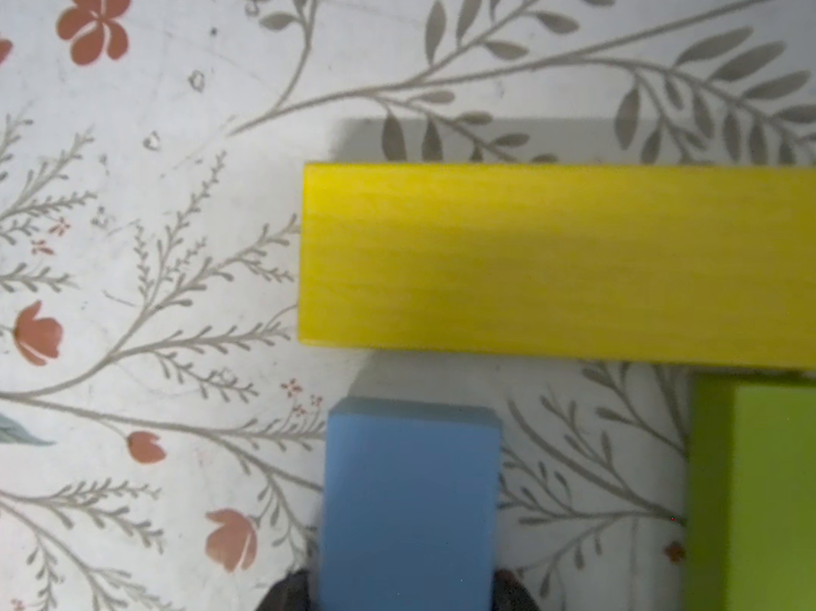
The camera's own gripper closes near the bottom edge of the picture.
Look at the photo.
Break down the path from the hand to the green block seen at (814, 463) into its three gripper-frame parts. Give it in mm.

right 62 millimetres; up 35 millimetres; back 2 millimetres

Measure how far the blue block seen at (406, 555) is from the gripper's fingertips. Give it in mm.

18 millimetres

